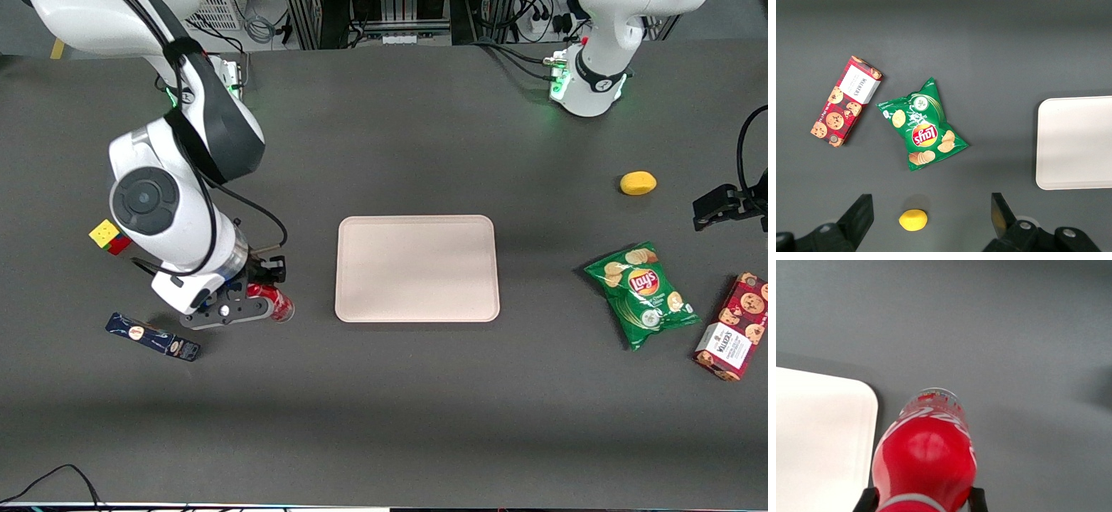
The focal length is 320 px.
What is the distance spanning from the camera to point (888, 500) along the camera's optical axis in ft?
0.35

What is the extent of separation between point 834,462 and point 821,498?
62 mm

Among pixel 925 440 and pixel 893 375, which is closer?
pixel 925 440

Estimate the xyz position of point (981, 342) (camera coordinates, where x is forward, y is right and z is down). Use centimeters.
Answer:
(43.1, 5.0, -5.7)

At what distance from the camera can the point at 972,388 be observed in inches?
17.32

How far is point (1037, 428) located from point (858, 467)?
25.7 cm

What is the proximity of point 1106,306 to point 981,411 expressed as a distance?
212 millimetres

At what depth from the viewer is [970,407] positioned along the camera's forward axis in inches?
17.47

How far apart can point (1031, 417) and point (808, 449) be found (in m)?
0.32

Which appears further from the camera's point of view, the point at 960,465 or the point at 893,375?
the point at 893,375

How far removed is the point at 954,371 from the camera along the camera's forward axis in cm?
43.7

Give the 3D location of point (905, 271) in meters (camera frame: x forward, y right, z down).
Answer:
(0.419, -0.050, -0.148)

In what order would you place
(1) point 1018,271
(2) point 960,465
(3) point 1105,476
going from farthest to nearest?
(3) point 1105,476 > (1) point 1018,271 > (2) point 960,465

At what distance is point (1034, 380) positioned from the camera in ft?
1.43

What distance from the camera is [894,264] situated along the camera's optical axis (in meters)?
0.42

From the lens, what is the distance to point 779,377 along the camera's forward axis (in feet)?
1.44

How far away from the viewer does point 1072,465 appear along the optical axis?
17.87 inches

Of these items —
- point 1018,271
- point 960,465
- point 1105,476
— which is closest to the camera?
point 960,465

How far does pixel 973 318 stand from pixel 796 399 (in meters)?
0.27

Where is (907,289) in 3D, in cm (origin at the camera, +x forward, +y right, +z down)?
(42.2, -4.8, -12.5)

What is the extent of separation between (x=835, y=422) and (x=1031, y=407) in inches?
10.66

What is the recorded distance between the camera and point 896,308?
426mm

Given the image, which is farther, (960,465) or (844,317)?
(844,317)
